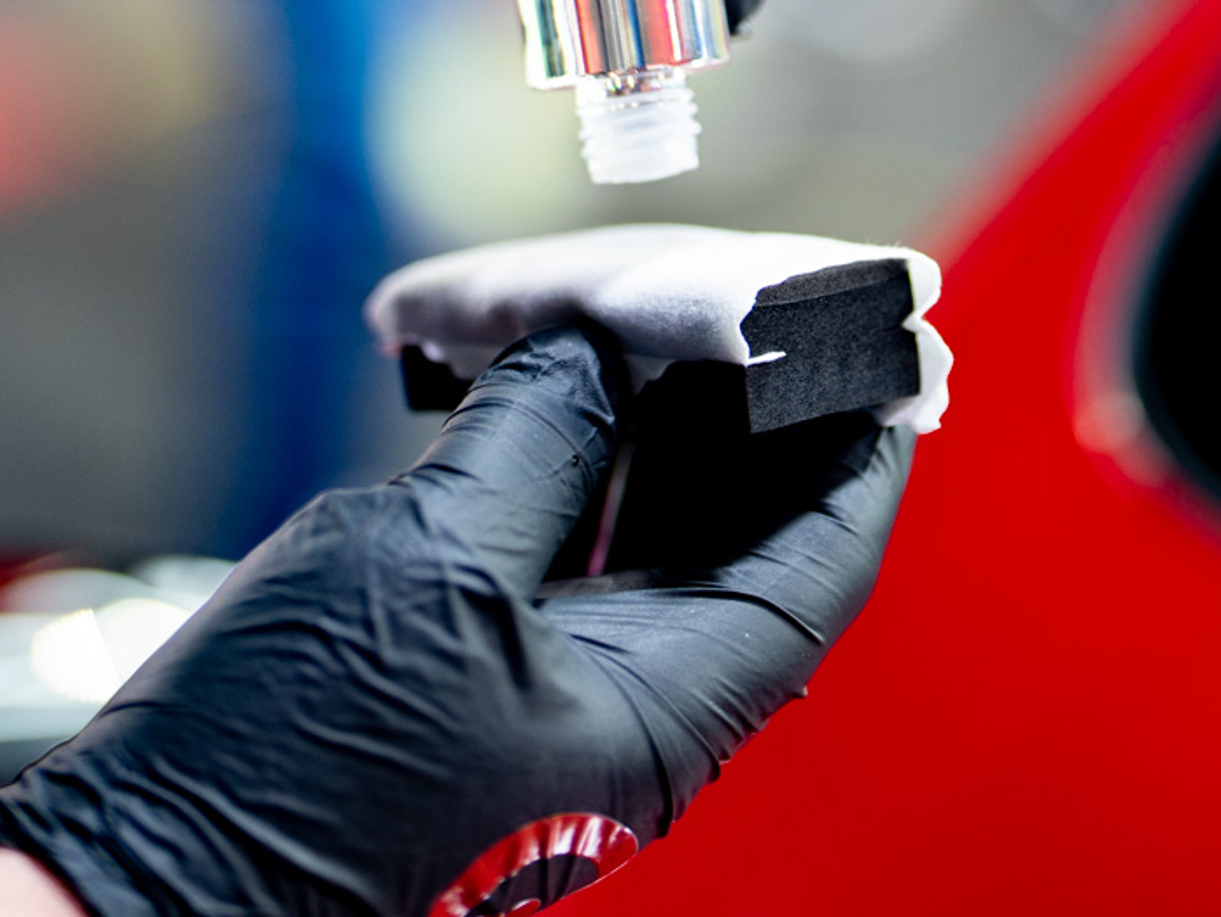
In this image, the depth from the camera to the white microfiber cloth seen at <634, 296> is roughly 42.1 centimeters.
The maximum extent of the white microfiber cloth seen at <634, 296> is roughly 9.4 centimeters.
